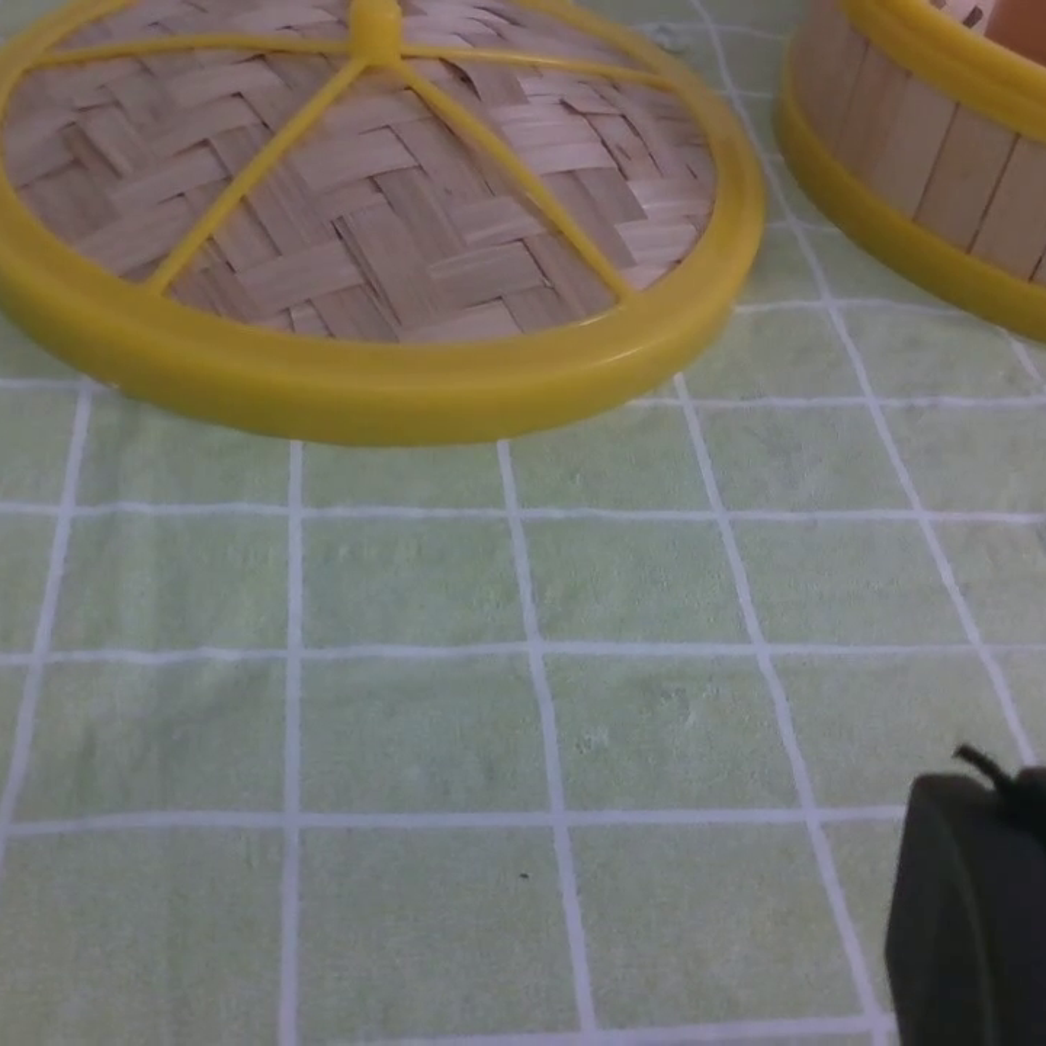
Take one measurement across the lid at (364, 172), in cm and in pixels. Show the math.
True size ≈ 18.8 cm
Endpoints: (6, 172), (716, 172)
Size in pixels = 716 - 6 = 710 px
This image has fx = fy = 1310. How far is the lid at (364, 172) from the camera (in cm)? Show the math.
Distance from the camera = focal length · true size / size in pixels = 1310 · 18.8 / 710 = 34.7 cm
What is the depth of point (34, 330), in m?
0.309
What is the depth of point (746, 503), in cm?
30.2
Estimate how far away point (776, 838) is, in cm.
24.0
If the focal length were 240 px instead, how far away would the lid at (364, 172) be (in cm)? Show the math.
Distance from the camera = focal length · true size / size in pixels = 240 · 18.8 / 710 = 6.4 cm
